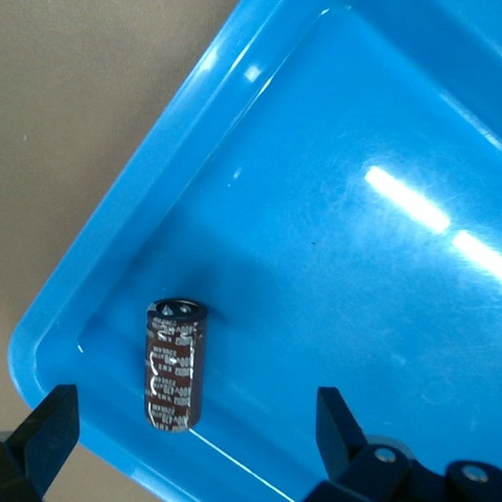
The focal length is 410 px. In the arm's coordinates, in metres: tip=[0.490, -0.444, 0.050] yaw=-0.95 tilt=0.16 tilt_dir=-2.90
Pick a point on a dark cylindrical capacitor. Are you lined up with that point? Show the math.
Dark cylindrical capacitor: at (176, 319)
Where the gripper would land: (206, 365)
Gap right in the picture ≈ -0.012 m
Gap up in the picture ≈ 0.026 m
Picture right, in the arm's axes = (cos(yaw), sin(yaw)) = (cos(-0.95), sin(-0.95)) = (0.582, -0.813)
Picture up, in the arm's axes = (-sin(yaw), cos(yaw)) = (0.813, 0.582)
Move = gap right × picture right + gap up × picture up = -0.012 × (0.582, -0.813) + 0.026 × (0.813, 0.582) = (0.014, 0.025) m
Goal = tip + move = (0.490, -0.444) + (0.014, 0.025) = (0.504, -0.419) m
Distance to move = √(0.014² + 0.025²) = 0.029 m
Lined up (within 0.02 m)? 0.029 ≥ 0.02, so no
